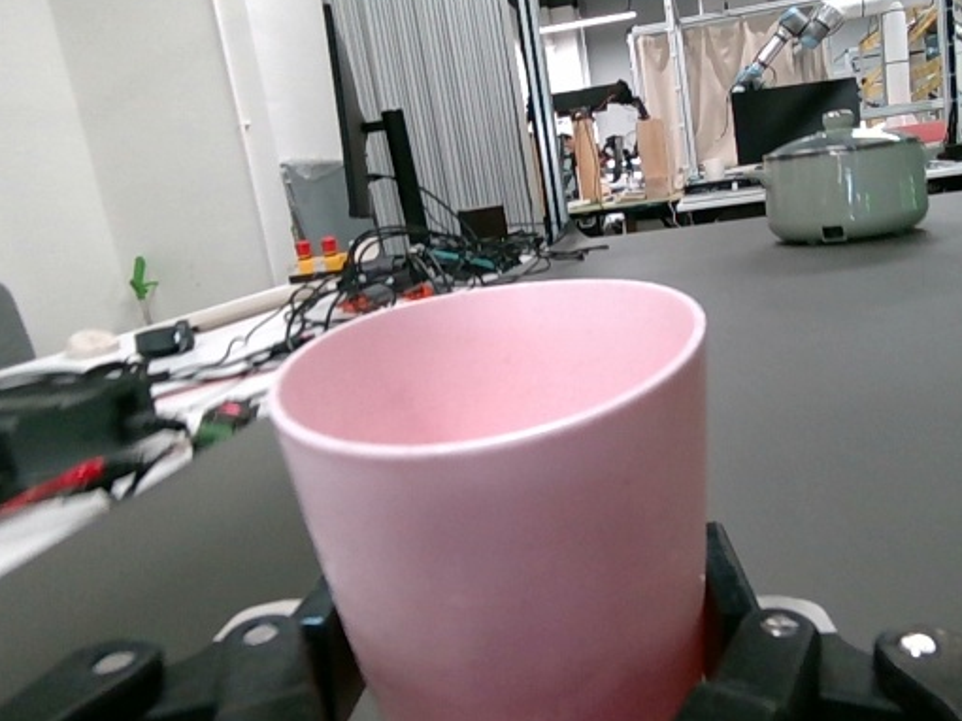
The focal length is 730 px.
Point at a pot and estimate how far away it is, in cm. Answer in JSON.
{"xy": [845, 182], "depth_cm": 105.2}
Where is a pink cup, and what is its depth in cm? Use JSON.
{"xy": [495, 446], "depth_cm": 8.2}
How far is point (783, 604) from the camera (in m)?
0.138
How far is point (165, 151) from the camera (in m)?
2.574
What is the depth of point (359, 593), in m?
0.097
